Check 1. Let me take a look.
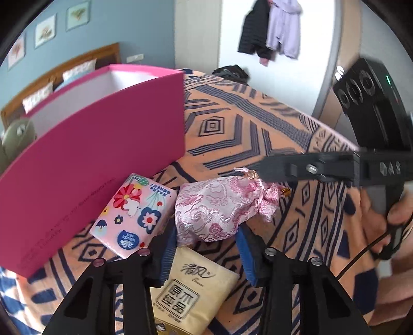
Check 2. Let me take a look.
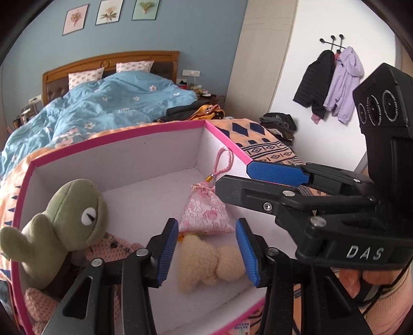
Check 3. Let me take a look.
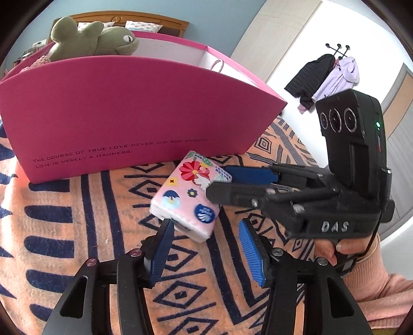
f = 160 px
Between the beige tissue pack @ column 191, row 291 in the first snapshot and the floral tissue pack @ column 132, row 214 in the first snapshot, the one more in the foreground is the beige tissue pack.
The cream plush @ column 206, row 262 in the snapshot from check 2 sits 15.8 centimetres from the camera.
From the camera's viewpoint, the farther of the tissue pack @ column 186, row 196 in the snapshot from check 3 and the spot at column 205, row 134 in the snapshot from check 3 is the spot at column 205, row 134 in the snapshot from check 3.
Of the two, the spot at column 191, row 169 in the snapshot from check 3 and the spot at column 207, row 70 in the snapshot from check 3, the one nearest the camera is the spot at column 207, row 70 in the snapshot from check 3.
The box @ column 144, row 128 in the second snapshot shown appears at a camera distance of 20.3 centimetres.
